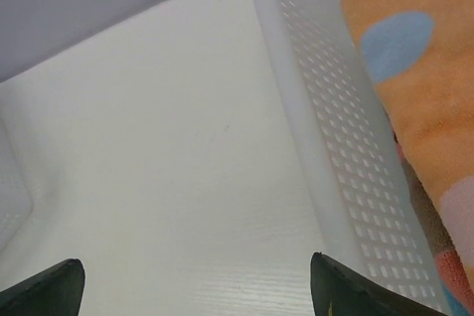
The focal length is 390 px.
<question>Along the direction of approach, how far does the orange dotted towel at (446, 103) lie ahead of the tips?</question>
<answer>Roughly 8.6 centimetres.</answer>
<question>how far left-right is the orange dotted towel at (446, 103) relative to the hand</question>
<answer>12.4 centimetres right.</answer>
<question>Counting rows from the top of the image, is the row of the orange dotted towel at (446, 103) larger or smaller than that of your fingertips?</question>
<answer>Smaller.</answer>
